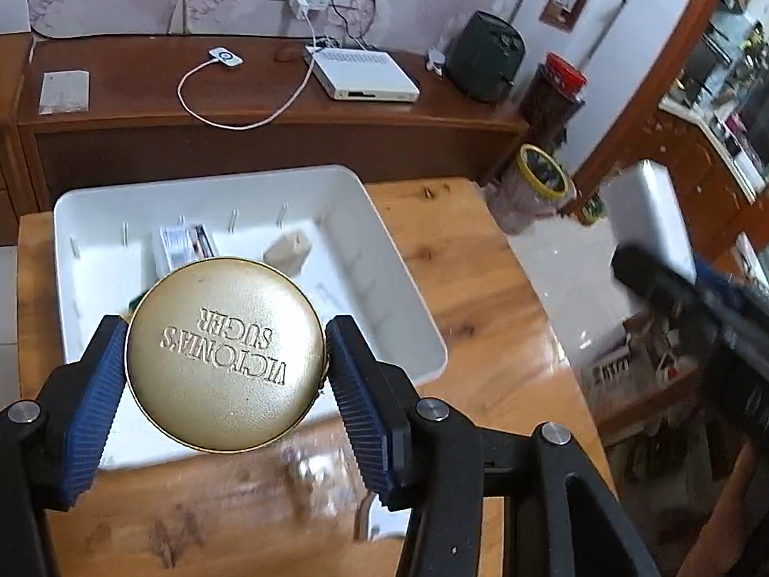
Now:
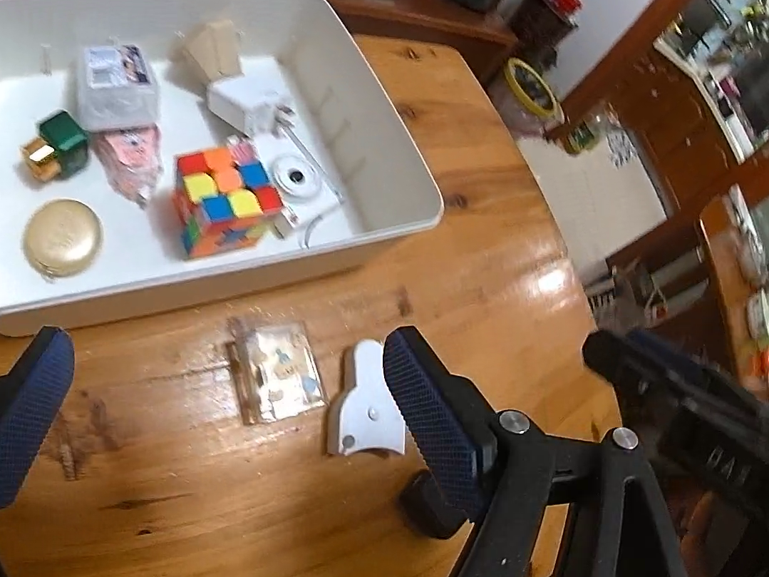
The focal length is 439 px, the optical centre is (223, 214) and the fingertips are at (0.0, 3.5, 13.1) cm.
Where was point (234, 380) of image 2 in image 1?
[290, 491]
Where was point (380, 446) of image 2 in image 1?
[398, 532]
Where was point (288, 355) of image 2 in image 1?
[331, 473]
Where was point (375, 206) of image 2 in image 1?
[398, 353]
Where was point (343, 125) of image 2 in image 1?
[371, 283]
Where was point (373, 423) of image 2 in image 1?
[393, 516]
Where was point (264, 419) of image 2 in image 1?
[312, 517]
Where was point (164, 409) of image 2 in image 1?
[239, 514]
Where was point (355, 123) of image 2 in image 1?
[380, 282]
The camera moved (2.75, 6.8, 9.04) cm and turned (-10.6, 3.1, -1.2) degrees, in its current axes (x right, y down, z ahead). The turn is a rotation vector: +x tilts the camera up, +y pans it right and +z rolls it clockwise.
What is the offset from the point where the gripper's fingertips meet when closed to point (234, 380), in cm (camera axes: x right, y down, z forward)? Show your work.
Match in image 1: (290, 491)
Lens distortion: too large to triangulate
Estimated depth ≈ 26.7 cm
Right of the camera ≈ 0.7 cm
Down from the camera ≈ 10.6 cm
Offset = (right, down, depth) − fingertips = (0.7, 10.6, 26.7) − (0.0, 3.5, 13.1) = (0.7, 7.1, 13.6) cm
Between the fingers? no
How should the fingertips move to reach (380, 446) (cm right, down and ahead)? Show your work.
Match in image 1: (398, 532)
Lens distortion: too large to triangulate
Estimated depth ≈ 24.5 cm
Right of the camera ≈ 10.2 cm
Down from the camera ≈ 15.1 cm
Offset = (right, down, depth) − fingertips = (10.2, 15.1, 24.5) − (0.0, 3.5, 13.1) = (10.2, 11.6, 11.4) cm
Between the fingers? no
